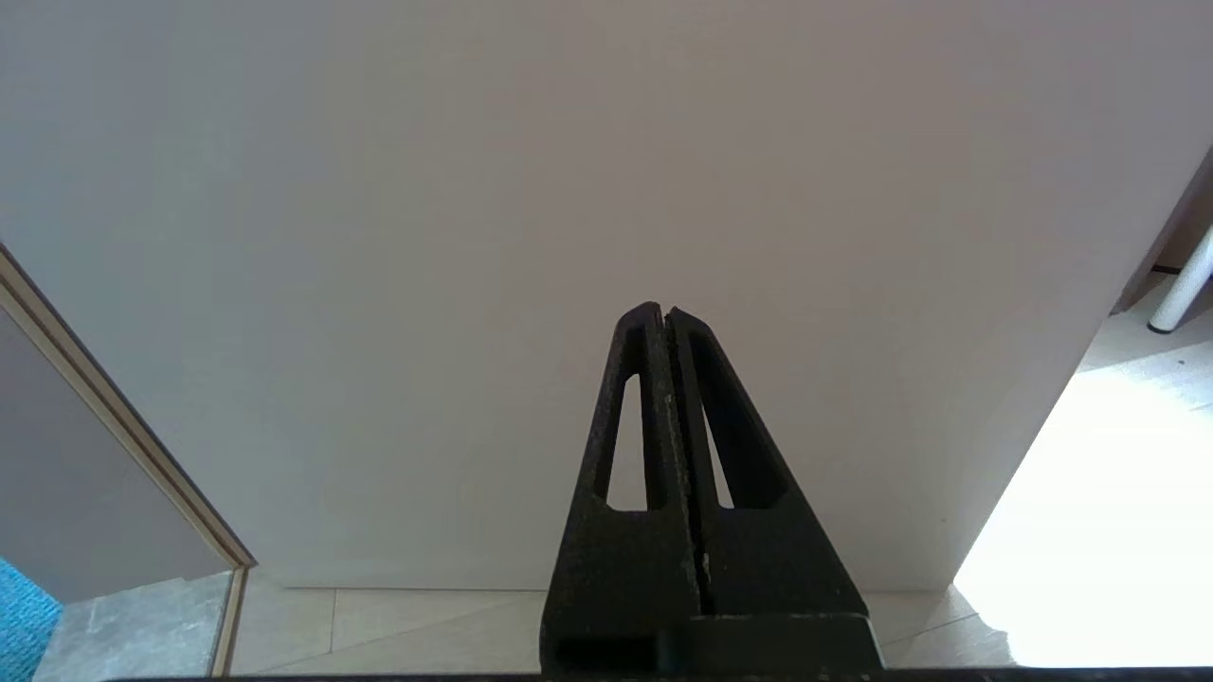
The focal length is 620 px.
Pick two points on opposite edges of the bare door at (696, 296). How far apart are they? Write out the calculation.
Physical size ~ 91.1 cm
Edges: (48, 296), (1117, 296)
Size in pixels = 1117 - 48 = 1069 px
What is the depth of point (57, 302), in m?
0.548
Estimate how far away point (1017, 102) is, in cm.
39.5
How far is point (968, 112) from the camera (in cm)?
40.1
